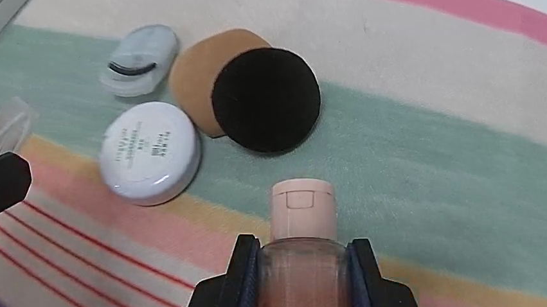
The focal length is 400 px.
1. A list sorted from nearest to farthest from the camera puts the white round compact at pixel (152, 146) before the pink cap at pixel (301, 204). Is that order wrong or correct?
Wrong.
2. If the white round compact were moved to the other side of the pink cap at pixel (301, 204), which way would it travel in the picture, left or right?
Right.
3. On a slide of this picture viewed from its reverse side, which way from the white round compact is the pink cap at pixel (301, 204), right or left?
Left.
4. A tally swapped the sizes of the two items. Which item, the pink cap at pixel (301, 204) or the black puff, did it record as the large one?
The pink cap.
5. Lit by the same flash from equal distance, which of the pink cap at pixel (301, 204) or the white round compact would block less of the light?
The pink cap.
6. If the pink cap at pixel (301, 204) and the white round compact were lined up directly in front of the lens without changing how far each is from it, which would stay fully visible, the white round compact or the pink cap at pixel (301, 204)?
The pink cap.
